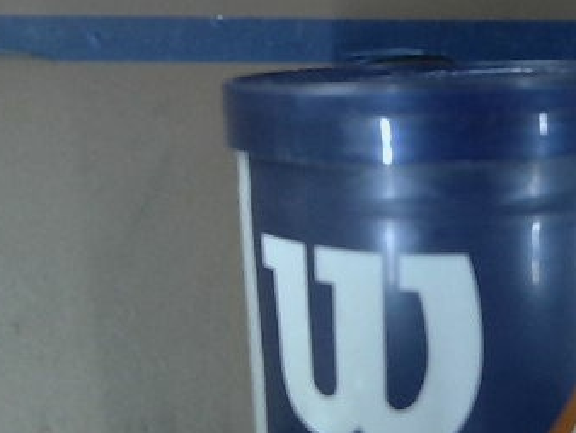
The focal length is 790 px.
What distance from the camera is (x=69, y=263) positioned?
0.19 m

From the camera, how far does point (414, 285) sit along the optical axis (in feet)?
0.35

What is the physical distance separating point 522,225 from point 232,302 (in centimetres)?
9.7

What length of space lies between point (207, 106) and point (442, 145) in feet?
0.28

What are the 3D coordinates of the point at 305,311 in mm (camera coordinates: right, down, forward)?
(3, 14, 116)

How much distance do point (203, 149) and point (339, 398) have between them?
8.0cm

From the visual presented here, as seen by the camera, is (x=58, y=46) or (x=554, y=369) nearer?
(x=554, y=369)

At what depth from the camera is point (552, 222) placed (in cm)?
10.3

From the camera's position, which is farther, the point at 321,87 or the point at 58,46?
the point at 58,46

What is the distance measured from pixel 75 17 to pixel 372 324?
0.344 ft

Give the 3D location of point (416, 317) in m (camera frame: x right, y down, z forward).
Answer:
(0.018, 0.014, 0.108)

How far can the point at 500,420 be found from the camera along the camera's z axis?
10.9cm

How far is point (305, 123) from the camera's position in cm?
10.7

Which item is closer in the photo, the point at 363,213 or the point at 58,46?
the point at 363,213

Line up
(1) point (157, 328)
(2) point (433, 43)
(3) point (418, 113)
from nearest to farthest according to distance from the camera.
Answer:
(3) point (418, 113)
(2) point (433, 43)
(1) point (157, 328)

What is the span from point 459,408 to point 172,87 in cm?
10.0

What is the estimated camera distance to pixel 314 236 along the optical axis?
0.367ft

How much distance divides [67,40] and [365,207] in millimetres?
99

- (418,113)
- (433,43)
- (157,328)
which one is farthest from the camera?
(157,328)

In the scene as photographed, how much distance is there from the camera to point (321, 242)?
11.1cm

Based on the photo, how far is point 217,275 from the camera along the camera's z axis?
18.6cm

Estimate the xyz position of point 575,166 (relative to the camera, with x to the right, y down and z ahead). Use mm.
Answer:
(38, -7, 102)

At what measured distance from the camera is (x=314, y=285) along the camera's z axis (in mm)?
114
